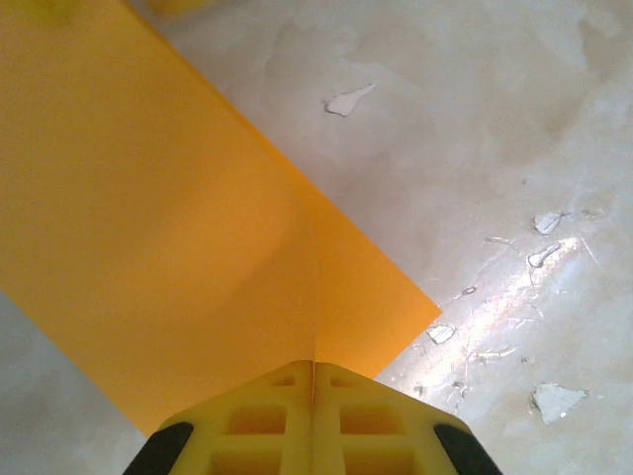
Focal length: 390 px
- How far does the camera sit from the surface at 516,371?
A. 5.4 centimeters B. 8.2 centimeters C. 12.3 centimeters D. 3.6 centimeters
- C. 12.3 centimeters
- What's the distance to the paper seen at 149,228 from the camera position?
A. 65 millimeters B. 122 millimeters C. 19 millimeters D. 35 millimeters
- B. 122 millimeters
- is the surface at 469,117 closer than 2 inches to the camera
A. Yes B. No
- B. No
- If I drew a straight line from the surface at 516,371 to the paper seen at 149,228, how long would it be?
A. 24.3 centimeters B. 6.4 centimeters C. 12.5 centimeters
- C. 12.5 centimeters
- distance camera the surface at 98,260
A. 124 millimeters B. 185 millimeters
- A. 124 millimeters
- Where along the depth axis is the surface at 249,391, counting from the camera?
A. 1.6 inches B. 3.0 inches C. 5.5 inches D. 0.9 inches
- B. 3.0 inches
